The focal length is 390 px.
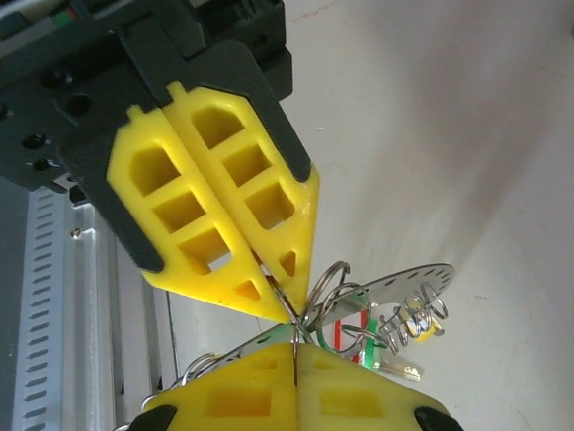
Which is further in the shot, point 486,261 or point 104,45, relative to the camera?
point 486,261

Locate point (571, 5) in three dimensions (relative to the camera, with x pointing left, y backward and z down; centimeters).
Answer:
(-28.0, -38.2, -20.7)

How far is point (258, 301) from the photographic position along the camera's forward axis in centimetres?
9.7

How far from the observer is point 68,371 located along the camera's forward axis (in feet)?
0.980

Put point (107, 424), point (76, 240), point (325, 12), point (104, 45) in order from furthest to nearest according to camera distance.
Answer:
point (325, 12) → point (76, 240) → point (107, 424) → point (104, 45)

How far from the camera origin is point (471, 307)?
271mm

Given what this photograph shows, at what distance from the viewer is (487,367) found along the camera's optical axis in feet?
0.828

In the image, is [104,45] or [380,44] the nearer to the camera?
[104,45]

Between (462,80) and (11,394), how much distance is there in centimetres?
46.7

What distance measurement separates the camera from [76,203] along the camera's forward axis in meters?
0.369

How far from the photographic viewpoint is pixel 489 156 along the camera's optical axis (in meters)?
0.322

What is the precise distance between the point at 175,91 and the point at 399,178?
10.39 inches

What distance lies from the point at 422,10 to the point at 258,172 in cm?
40.2

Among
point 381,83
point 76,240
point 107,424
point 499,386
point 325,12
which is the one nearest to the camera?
point 499,386

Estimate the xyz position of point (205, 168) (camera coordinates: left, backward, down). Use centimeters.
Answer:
(2.0, -9.5, -1.1)

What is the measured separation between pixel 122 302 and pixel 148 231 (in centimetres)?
25.8

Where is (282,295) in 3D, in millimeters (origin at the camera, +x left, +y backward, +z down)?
(1, -99, 20)

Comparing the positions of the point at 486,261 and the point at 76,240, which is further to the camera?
the point at 76,240

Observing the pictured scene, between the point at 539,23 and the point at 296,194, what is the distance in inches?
16.32

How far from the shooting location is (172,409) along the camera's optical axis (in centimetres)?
6.2

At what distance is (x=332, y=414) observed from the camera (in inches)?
2.83

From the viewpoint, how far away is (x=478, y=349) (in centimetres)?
25.8

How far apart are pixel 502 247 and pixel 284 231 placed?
249mm
